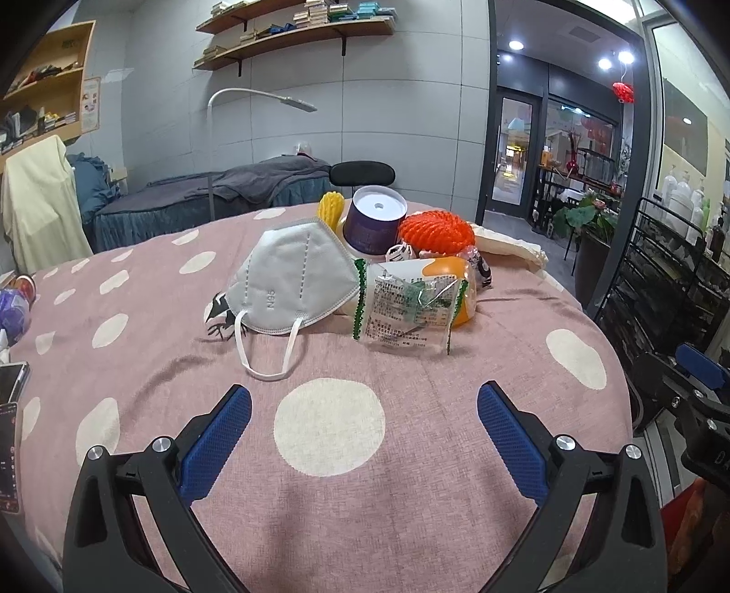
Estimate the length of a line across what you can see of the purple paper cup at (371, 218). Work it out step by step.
True span ≈ 6.0 cm
Opposite edges: (347, 211), (398, 227)
Span in the image = √((398 - 347)² + (227 - 211)²) = 53 px
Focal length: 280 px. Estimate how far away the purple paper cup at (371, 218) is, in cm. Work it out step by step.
Distance from the camera = focal length · true span / span in the image = 280 · 6.0 / 53 = 31.7 cm
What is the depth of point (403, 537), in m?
0.096
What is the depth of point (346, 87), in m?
1.107
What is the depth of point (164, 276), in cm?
36.0
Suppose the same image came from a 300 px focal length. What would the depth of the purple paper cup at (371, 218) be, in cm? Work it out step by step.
Distance from the camera = focal length · true span / span in the image = 300 · 6.0 / 53 = 34.0 cm
